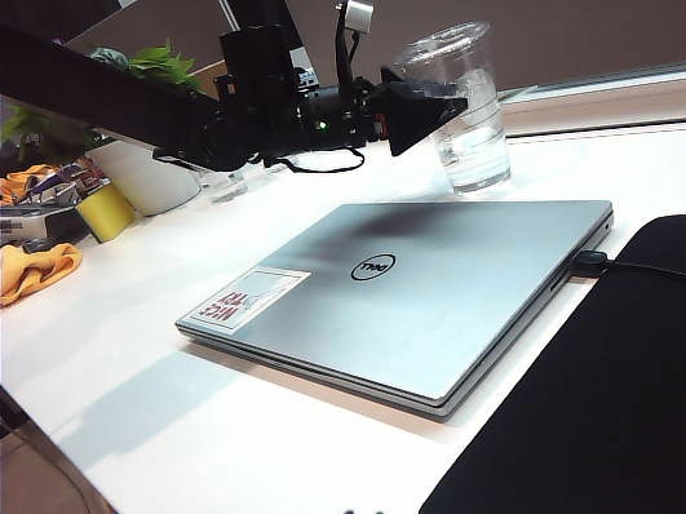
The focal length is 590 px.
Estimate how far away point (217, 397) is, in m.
0.435
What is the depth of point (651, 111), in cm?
62.3
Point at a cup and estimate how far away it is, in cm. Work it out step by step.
Location: (448, 61)
Edges: (439, 33), (463, 191)
Apparent size = √((463 − 439)² + (191 − 33)²) = 160 px
Physical size ≈ 15.0 cm
Depth = focal length × physical size ÷ apparent size = 590 × 15.0 ÷ 160 = 55.3 cm
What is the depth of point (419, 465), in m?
0.307
